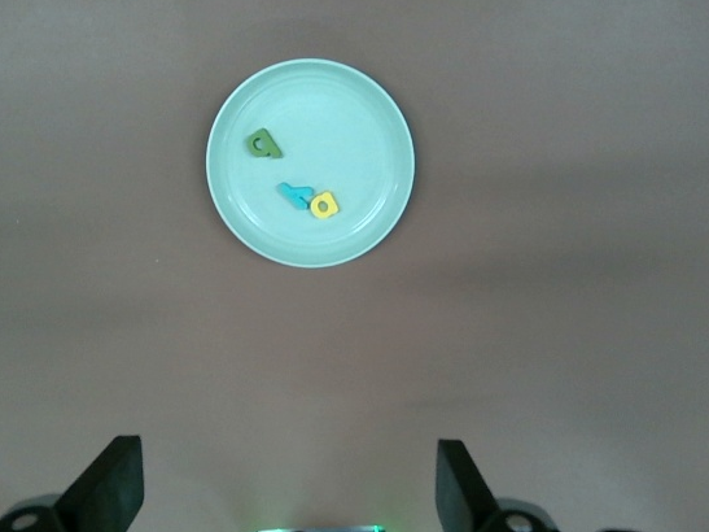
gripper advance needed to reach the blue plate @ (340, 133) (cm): 34.1
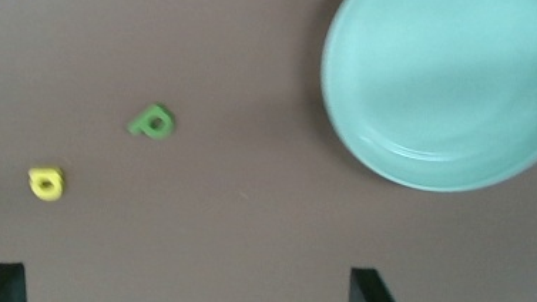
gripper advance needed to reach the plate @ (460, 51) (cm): 26.1
